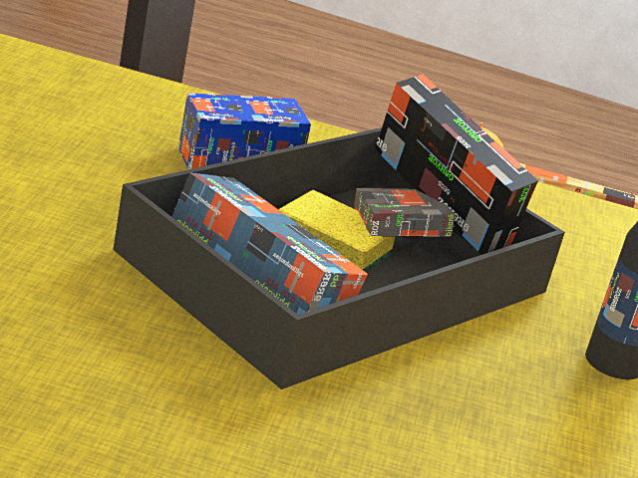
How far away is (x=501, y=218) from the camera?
1.455m

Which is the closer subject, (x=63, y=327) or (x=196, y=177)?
(x=63, y=327)

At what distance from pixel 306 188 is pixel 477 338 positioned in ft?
0.922

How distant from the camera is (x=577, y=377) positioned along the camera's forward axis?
1390 millimetres

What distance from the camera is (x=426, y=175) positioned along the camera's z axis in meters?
1.527

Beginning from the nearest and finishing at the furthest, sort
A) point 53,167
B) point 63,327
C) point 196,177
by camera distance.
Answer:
1. point 63,327
2. point 196,177
3. point 53,167

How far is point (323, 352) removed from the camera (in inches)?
50.84

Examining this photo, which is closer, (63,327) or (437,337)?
(63,327)

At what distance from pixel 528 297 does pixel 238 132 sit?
1.205 feet

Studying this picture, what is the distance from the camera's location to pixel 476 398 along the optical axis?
52.10 inches

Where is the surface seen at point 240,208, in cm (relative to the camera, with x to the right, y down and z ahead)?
(-7.5, -2.9, 136.2)

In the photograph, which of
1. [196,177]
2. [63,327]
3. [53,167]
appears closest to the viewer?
[63,327]

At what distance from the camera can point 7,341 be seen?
1257 mm

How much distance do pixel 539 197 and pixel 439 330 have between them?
0.374 meters

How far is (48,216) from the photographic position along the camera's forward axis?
4.782 feet

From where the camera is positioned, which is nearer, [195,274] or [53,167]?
[195,274]

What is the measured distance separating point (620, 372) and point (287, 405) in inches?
13.92

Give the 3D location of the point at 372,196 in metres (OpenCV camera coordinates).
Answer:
(0.056, -0.045, 1.513)

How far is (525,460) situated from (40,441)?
42.0 cm

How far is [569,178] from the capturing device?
306.7cm

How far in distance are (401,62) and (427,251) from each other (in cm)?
258.2

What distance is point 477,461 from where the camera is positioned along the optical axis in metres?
1.240

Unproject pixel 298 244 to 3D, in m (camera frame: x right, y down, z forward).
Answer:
(-0.019, 0.005, 1.332)
